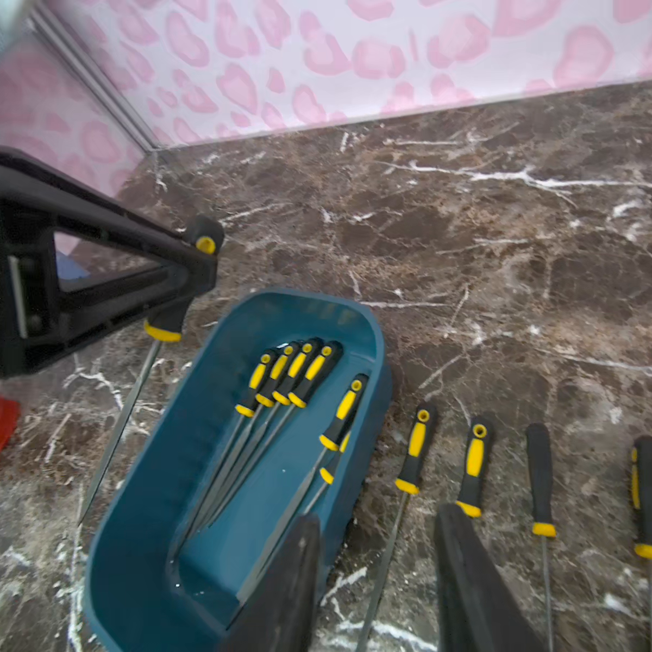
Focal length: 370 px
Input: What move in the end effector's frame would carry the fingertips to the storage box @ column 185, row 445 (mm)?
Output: 152 mm to the left, 131 mm down, 167 mm forward
